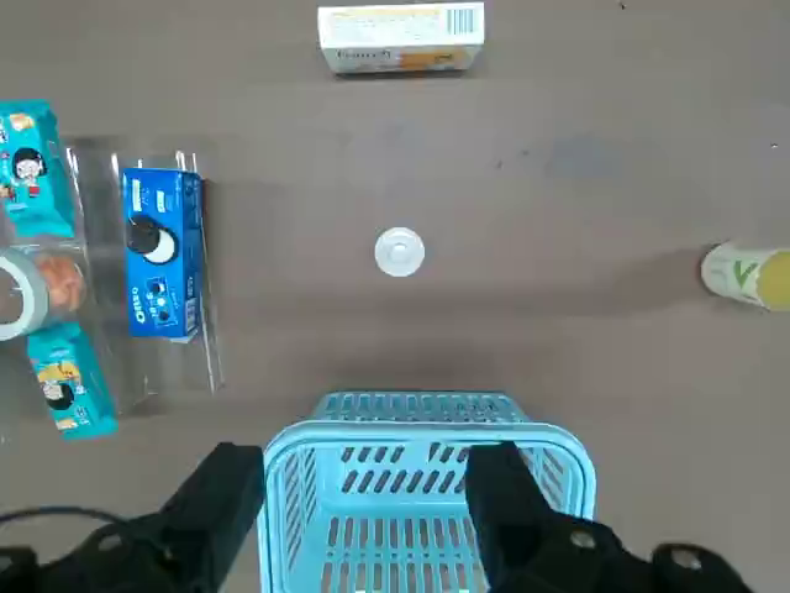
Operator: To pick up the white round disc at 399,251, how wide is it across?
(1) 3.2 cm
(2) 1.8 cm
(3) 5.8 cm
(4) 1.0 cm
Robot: (3) 5.8 cm
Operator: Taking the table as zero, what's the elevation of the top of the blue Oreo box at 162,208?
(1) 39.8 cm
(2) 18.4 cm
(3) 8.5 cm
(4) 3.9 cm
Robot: (3) 8.5 cm
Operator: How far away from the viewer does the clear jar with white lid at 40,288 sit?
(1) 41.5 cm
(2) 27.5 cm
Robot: (1) 41.5 cm
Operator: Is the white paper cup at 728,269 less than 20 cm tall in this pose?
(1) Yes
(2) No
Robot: (1) Yes
